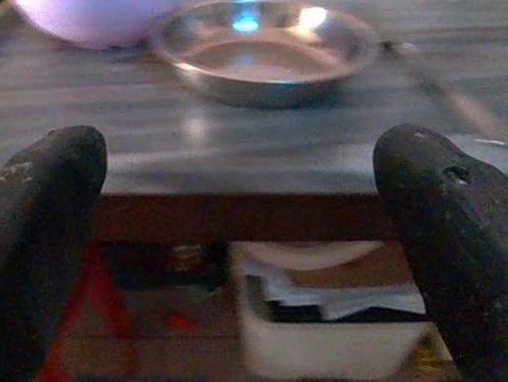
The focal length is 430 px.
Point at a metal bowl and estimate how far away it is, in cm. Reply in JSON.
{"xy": [257, 53], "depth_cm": 30.6}
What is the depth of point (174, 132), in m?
0.230
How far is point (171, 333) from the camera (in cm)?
85.8
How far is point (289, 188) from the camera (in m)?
0.212
